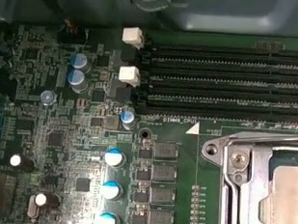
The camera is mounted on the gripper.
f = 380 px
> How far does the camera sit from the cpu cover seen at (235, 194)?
The range from the camera to the cpu cover seen at (235, 194) is 0.168 metres.
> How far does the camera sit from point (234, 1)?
The range from the camera to point (234, 1) is 0.181 metres.
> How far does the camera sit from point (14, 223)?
The range from the camera to point (14, 223) is 0.178 metres.
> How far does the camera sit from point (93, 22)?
The range from the camera to point (93, 22) is 0.206 metres.
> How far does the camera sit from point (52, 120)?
The range from the camera to point (52, 120) is 0.192 metres.
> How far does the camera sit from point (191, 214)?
The range from the camera to point (191, 214) is 0.171 metres.
